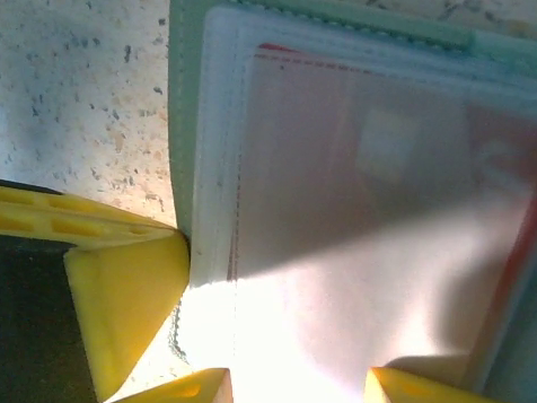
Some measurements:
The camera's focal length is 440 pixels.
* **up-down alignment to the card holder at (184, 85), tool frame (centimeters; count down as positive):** -5.7
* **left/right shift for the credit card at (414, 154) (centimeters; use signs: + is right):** +1.8
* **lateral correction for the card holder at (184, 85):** left
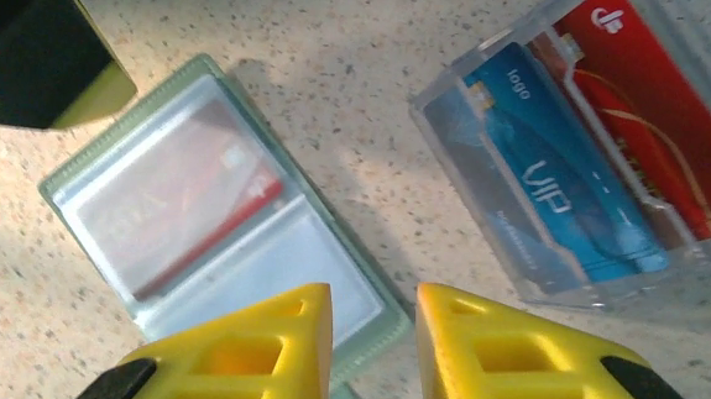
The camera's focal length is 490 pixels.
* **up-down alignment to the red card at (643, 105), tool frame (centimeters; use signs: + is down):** -0.8
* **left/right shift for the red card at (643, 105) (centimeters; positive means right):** +9.1
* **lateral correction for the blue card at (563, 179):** right
